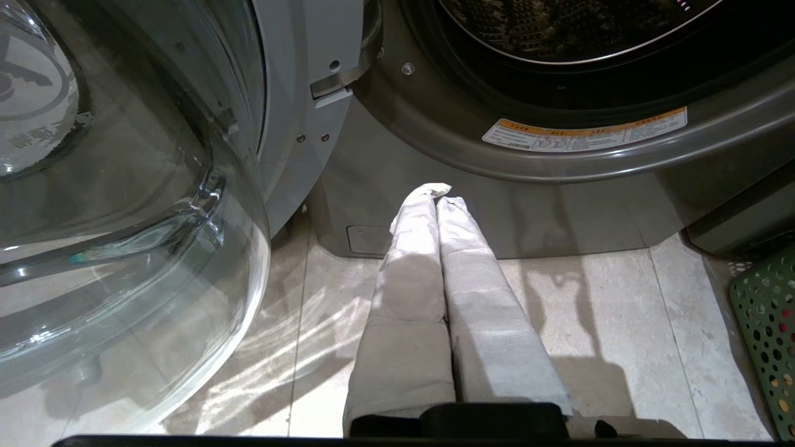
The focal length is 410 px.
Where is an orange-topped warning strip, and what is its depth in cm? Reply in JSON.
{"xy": [585, 135], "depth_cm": 49.4}
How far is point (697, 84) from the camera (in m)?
0.43
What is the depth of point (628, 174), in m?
0.51
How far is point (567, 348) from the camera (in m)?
0.71
